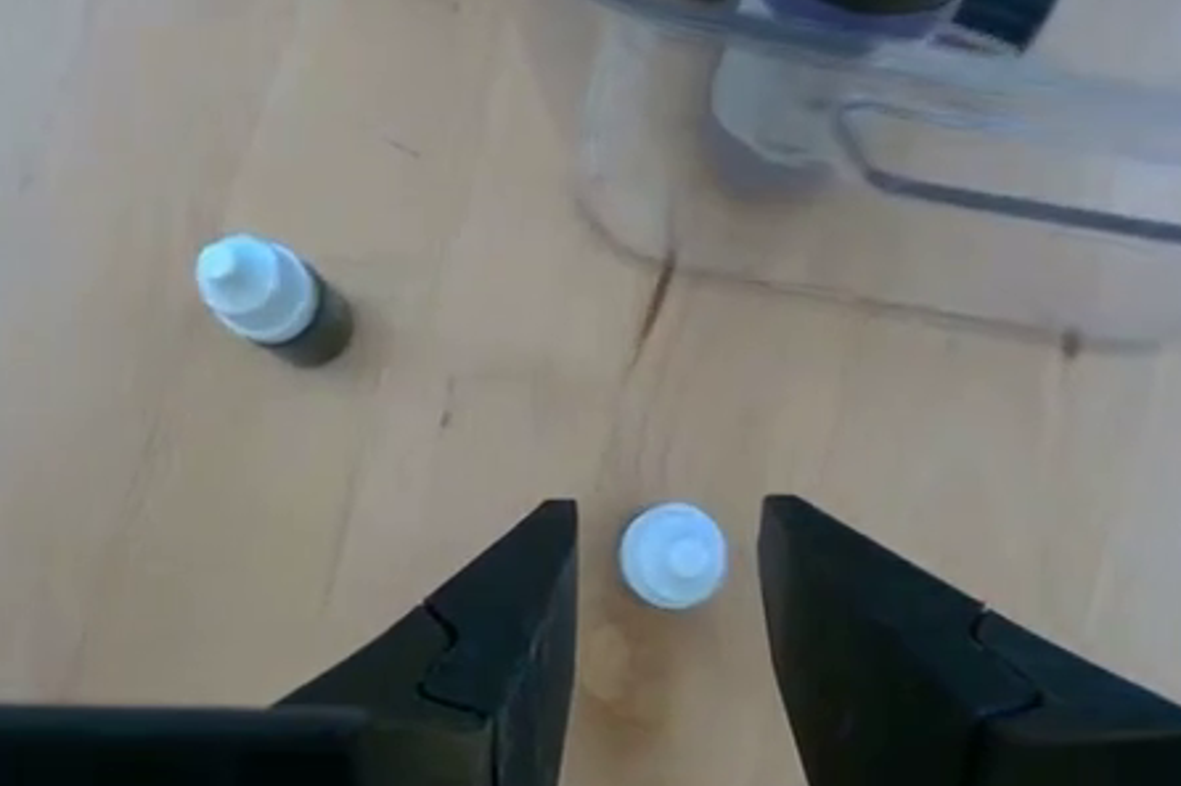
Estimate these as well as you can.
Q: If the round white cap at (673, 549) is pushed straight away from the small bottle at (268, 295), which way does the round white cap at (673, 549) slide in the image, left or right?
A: right
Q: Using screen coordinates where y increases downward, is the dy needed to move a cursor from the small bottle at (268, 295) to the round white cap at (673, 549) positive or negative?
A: positive
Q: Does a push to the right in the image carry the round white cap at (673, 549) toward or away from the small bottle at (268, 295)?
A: away from
